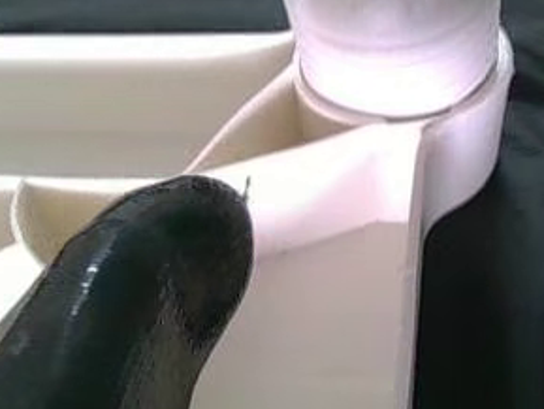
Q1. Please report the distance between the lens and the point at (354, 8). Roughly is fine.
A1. Estimated at 19 centimeters.

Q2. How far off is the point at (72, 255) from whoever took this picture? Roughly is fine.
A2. Maybe 8 centimeters.

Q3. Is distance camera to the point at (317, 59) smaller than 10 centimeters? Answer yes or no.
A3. no

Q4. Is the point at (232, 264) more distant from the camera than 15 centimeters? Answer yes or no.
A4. no

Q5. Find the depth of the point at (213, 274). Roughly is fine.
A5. About 9 centimeters.

